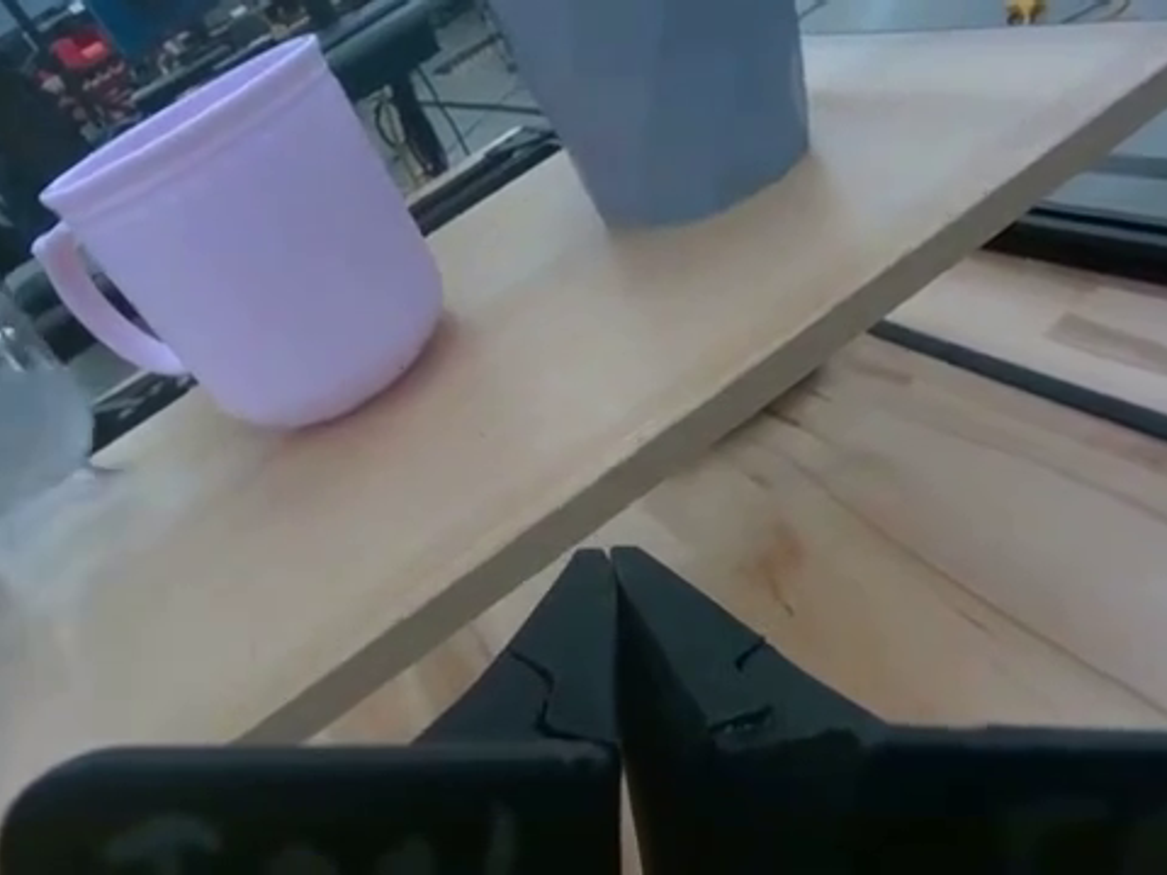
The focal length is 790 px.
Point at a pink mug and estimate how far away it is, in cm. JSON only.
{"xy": [232, 207], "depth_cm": 19.7}
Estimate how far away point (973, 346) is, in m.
0.361
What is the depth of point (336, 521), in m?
0.202
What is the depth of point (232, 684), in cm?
17.2
